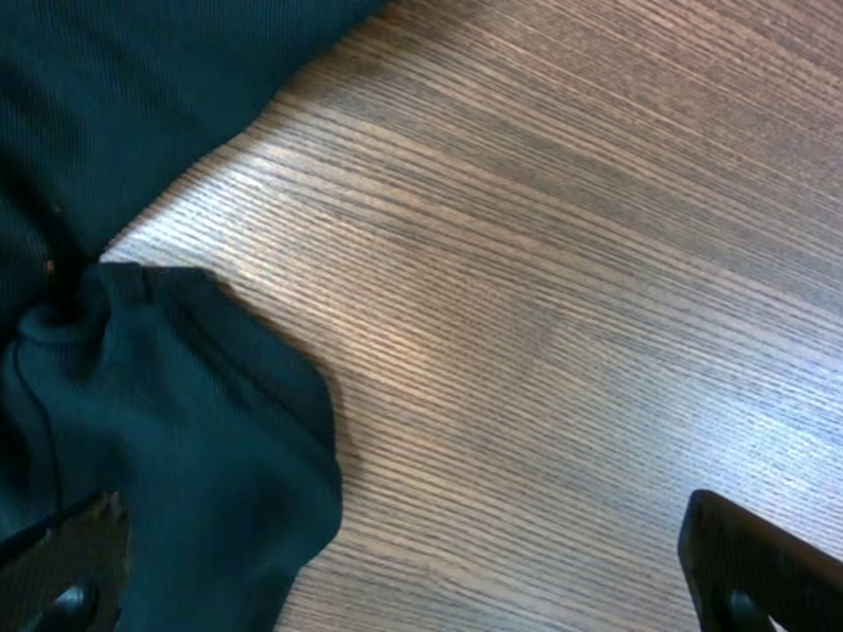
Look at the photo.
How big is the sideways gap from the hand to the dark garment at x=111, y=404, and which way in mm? 75 millimetres left
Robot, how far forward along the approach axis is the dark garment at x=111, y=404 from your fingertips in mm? roughly 47 millimetres
